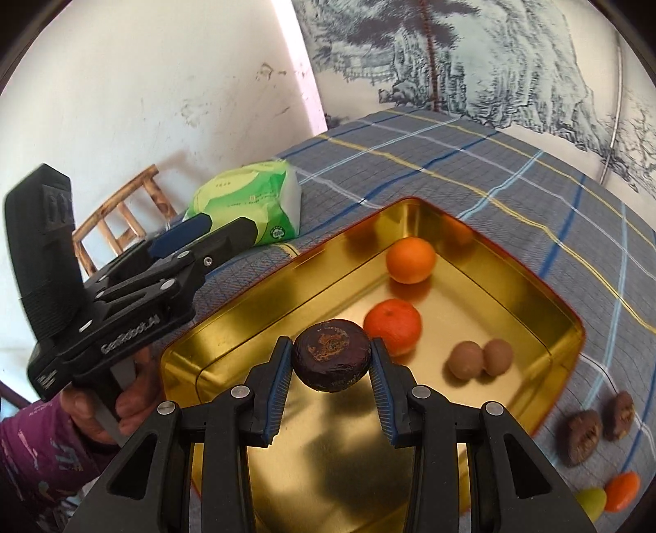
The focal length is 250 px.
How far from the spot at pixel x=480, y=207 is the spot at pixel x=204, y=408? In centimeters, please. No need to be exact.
30

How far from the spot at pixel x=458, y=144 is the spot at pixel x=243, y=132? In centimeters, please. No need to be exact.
79

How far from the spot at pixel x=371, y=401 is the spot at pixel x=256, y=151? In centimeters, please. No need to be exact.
99

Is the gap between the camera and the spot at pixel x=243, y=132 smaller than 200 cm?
yes

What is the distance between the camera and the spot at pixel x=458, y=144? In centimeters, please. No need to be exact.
35

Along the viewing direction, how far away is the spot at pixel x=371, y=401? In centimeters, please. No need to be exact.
15

